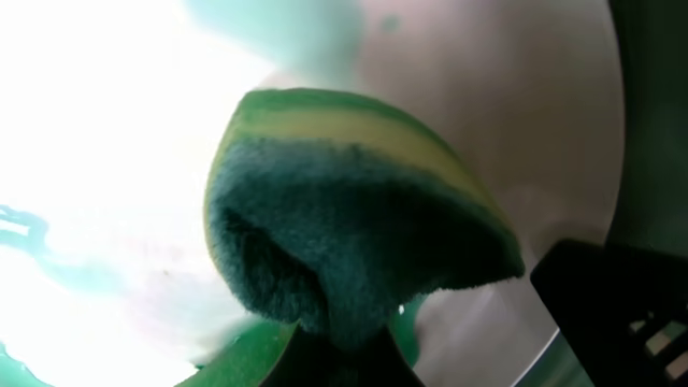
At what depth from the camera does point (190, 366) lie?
12.1 cm

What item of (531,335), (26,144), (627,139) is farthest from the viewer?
(531,335)

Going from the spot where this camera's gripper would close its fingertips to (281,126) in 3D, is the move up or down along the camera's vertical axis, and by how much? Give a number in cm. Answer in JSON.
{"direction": "up", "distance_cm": 5.1}

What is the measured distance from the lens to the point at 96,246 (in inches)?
3.81

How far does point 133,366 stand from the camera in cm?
11.8

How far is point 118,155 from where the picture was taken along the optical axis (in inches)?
3.45

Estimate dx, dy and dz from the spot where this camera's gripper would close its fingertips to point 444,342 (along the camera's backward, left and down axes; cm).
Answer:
(-3.6, -3.9, 2.2)

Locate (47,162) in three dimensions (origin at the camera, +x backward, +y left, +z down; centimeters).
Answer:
(-8.5, 7.3, -0.8)

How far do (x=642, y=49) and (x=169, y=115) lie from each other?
123mm

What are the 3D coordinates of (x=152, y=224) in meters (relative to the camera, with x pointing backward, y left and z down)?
(-0.097, 0.053, 0.008)

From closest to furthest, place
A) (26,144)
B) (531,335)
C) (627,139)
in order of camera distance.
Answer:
(26,144) → (627,139) → (531,335)

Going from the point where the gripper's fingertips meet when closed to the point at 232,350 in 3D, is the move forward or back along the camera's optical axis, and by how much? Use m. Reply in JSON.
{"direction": "forward", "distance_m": 0.023}

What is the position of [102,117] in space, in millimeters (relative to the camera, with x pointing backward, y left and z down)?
(-83, 58, -18)

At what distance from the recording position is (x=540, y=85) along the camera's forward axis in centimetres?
9.5

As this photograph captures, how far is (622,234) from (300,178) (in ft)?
0.369

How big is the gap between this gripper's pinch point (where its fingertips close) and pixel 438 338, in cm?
5.4

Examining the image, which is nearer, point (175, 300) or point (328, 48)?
point (328, 48)

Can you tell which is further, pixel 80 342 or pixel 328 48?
pixel 80 342

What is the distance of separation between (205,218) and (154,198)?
0.047 feet

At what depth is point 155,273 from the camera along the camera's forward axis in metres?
0.104

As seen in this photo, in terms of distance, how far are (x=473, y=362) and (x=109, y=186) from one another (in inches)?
5.43

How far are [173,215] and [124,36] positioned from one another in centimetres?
4.6

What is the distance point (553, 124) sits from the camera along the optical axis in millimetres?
102

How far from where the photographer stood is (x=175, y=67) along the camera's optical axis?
8.1cm

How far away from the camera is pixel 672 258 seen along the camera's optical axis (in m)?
0.070

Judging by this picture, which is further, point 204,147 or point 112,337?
point 112,337
